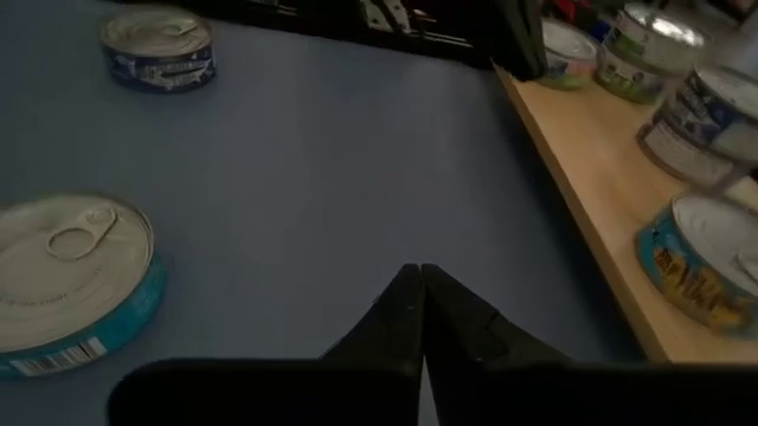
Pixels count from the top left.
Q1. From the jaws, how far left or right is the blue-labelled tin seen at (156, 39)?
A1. Just about 19.2 centimetres left.

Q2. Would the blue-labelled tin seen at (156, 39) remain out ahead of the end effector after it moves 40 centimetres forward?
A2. No.

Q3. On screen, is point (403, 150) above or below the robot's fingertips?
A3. Point (403, 150) appears above the robot's fingertips in the photo.

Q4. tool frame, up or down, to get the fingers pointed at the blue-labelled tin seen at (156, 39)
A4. You'd move up.

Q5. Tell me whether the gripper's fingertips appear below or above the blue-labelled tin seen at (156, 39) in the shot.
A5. In the shot, the gripper's fingertips are below the blue-labelled tin seen at (156, 39).

